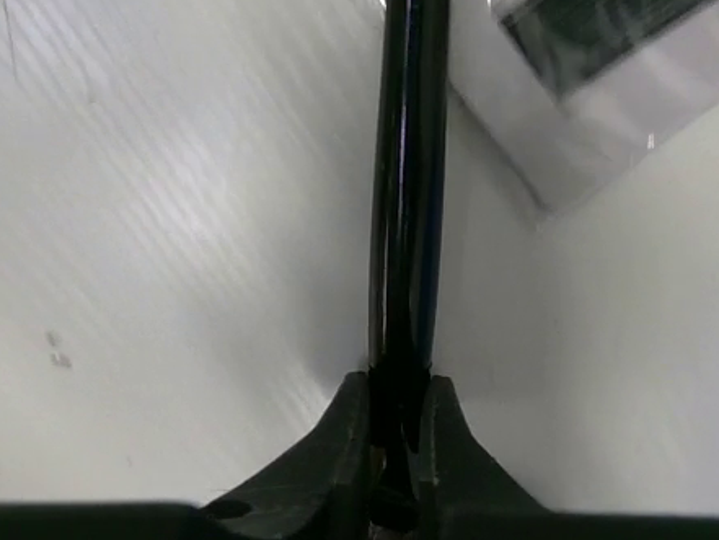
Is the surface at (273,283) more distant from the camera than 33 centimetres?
no
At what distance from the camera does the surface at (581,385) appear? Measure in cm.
14.5 centimetres or so.
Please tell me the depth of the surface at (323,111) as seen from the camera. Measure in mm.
I'd estimate 132 millimetres.
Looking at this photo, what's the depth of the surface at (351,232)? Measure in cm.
The depth is 13.9 centimetres.
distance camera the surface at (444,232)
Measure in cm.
It's roughly 13.7 centimetres from the lens.
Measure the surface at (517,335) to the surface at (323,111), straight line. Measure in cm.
Roughly 6.4 centimetres.
